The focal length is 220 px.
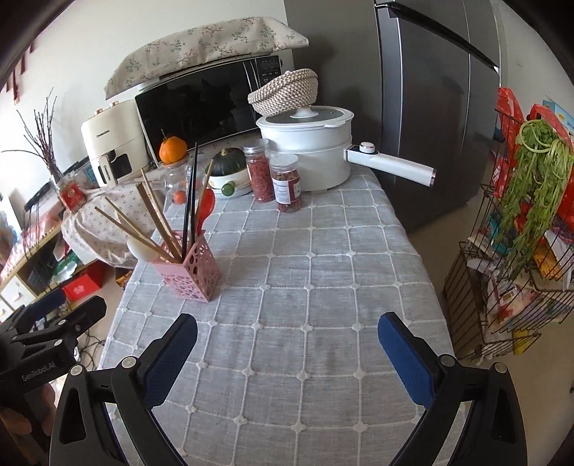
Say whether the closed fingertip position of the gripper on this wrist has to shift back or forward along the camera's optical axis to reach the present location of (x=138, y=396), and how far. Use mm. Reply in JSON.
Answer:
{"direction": "back", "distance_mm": 83}

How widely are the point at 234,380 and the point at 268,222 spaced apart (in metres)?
0.320

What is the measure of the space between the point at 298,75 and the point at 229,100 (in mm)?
268

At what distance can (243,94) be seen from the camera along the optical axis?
20.87 inches

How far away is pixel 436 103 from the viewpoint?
423 millimetres

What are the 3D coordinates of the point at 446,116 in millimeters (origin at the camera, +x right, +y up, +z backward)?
(500, 431, -466)

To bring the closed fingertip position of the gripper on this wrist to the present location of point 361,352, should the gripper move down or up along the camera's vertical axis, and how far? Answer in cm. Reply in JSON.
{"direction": "down", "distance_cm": 9.5}

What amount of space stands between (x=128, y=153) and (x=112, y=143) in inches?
2.84

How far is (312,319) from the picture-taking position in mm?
304

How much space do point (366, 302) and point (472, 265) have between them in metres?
0.349

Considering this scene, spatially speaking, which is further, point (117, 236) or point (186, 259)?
point (117, 236)

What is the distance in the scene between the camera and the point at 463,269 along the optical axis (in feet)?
1.454

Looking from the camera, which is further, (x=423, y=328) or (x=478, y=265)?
(x=478, y=265)

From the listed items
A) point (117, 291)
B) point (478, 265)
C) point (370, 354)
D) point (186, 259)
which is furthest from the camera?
point (117, 291)

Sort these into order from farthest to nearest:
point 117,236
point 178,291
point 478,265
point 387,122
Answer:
point 117,236
point 387,122
point 478,265
point 178,291

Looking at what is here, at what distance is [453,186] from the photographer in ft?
2.373

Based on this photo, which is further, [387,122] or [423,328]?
[387,122]

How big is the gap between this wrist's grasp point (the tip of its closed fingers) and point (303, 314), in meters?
0.191

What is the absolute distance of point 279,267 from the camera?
1.248 ft

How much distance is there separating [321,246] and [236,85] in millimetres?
535

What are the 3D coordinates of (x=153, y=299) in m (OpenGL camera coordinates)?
(-0.258, -0.091, -0.360)

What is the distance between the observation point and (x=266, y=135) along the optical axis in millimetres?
443

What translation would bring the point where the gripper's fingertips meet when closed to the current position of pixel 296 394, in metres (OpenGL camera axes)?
(0.008, -0.138, -0.101)

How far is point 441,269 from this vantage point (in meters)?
0.664

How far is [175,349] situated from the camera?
0.081m

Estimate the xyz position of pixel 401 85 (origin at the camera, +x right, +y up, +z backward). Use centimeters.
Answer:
(27.0, 39.8, -36.3)

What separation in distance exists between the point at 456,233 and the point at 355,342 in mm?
842
